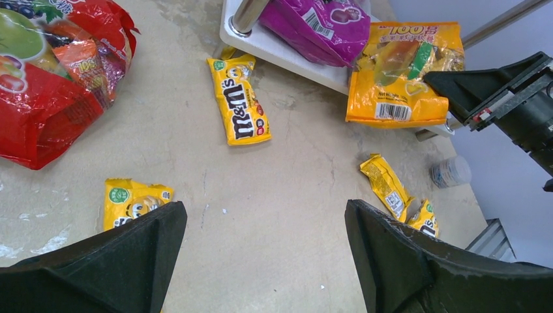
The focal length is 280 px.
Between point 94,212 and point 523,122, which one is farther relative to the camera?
point 523,122

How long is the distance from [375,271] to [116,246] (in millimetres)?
91

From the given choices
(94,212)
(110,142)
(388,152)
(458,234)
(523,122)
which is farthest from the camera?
(458,234)

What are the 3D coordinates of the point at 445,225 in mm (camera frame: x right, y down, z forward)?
(336, 135, 566)

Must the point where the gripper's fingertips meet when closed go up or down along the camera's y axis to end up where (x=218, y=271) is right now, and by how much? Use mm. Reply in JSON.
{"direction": "down", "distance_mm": 95}

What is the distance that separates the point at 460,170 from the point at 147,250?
2.007 feet

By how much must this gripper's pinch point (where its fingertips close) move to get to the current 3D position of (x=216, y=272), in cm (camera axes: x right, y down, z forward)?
(-6.0, 9.6, 15.0)

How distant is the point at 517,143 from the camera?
13.35 inches

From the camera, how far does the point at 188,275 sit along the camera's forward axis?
11.10 inches

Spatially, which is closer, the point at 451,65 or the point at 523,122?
the point at 523,122

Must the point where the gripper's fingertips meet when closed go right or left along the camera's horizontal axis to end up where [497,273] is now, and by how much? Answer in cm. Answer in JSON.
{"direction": "right", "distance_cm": 4.6}

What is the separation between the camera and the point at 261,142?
14.96 inches

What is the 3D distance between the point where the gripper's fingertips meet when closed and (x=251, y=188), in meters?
0.20

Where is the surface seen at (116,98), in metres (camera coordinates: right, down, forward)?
(-0.175, -0.065, 0.296)

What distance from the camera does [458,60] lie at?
366mm

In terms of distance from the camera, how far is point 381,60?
381 millimetres

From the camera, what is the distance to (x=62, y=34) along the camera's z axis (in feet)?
0.76

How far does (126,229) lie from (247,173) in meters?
0.26

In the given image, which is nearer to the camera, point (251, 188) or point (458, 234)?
point (251, 188)

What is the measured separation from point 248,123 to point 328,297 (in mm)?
248

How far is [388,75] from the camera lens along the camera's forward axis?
372mm

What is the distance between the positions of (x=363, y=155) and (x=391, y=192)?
78mm

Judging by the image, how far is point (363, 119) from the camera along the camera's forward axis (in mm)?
375

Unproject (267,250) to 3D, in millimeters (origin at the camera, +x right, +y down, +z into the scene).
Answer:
(-16, 110, 338)

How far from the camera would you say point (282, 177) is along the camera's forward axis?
0.38m

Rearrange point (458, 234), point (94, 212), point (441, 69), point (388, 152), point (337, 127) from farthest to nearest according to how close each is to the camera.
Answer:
point (458, 234), point (388, 152), point (337, 127), point (441, 69), point (94, 212)

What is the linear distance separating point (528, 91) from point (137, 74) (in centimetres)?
44.2
